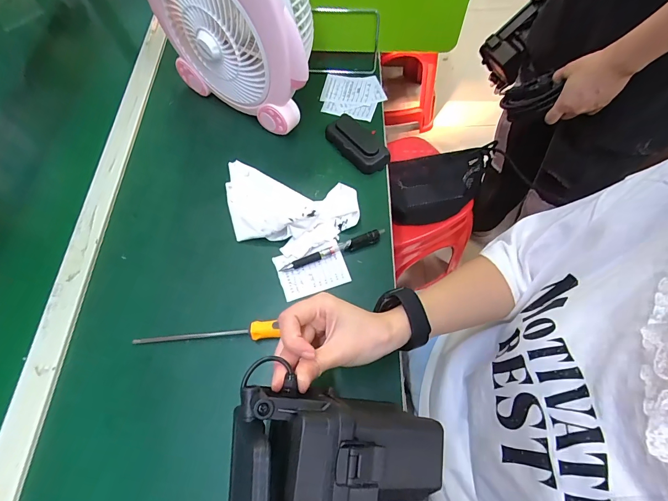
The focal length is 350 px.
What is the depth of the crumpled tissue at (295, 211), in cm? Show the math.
Opposite edges: (225, 191), (359, 220)
Actual span across the line of sight ~ 18.7 cm
Apparent span = sqrt((359 - 225)**2 + (220 - 191)**2) = 137 px
Depth = focal length * actual span / apparent span = 350 * 18.7 / 137 = 47.8 cm
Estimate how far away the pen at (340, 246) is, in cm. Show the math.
Opposite edges: (280, 268), (380, 235)
Actual span across the line of sight ~ 14.0 cm
Apparent span = sqrt((380 - 280)**2 + (268 - 235)**2) = 105 px
Depth = focal length * actual span / apparent span = 350 * 14.0 / 105 = 46.7 cm
